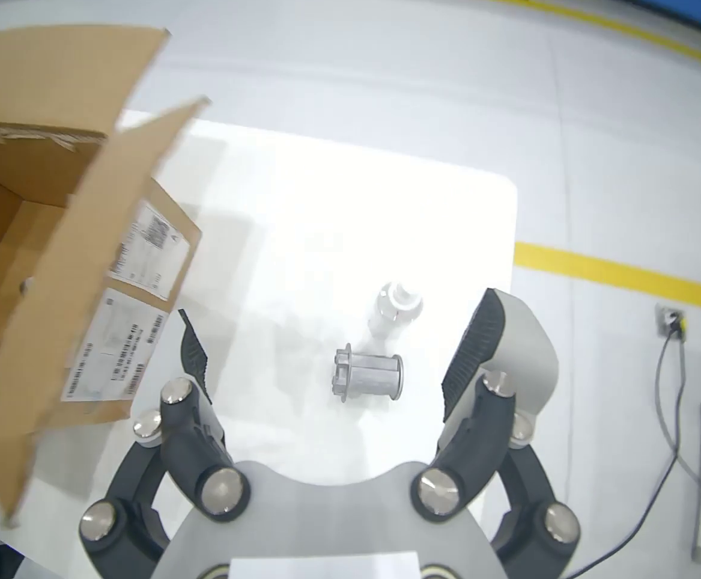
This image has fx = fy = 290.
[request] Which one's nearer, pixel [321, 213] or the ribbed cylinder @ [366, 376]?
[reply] It looks like the ribbed cylinder @ [366, 376] is nearer.
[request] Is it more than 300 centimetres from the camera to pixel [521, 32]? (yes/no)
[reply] No
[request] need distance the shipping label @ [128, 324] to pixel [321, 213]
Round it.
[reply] About 24 centimetres, straight-line.
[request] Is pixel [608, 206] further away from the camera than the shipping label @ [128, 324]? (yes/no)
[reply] Yes
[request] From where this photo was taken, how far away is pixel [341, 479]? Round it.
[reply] It's about 29 centimetres away.
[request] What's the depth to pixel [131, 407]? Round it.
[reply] 32 centimetres.
